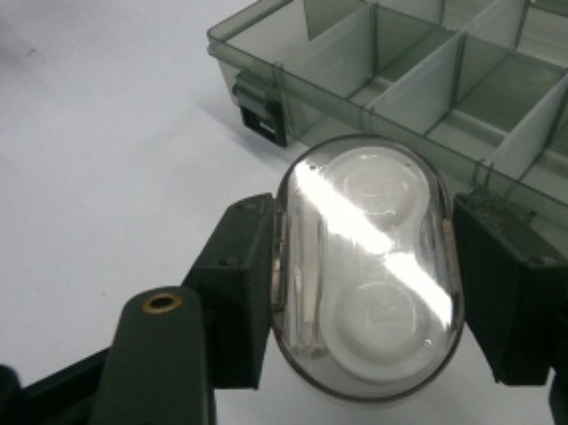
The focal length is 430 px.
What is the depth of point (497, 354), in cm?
8.2
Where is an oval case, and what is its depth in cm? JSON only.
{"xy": [366, 269], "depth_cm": 9.3}
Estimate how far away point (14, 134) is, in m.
0.237
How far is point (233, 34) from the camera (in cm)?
20.5
